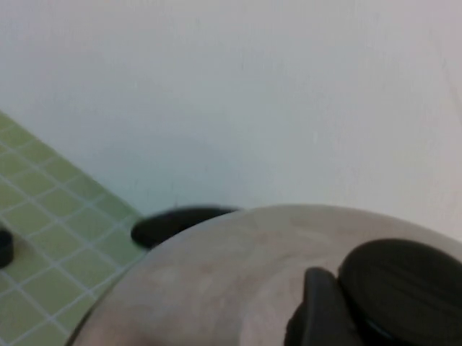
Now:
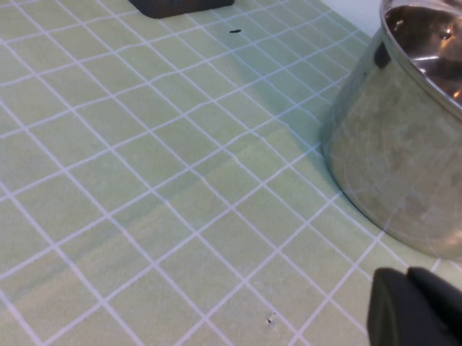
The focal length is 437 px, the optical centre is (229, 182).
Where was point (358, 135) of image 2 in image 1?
out of view
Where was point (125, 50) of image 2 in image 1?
out of view
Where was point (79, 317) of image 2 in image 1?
out of view
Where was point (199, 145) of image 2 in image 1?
out of view
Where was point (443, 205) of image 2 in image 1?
out of view
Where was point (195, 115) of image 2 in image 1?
out of view
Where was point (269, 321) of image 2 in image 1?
out of view
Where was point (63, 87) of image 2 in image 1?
out of view
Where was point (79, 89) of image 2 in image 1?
out of view
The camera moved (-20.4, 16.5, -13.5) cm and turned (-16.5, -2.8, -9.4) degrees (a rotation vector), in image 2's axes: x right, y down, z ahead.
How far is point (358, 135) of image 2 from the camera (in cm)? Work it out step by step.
Same point in image 1: out of view, so can't triangulate
Estimated depth ≈ 35.3 cm
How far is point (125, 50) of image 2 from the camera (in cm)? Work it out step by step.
Same point in image 1: out of view, so can't triangulate
Estimated depth ≈ 42.6 cm
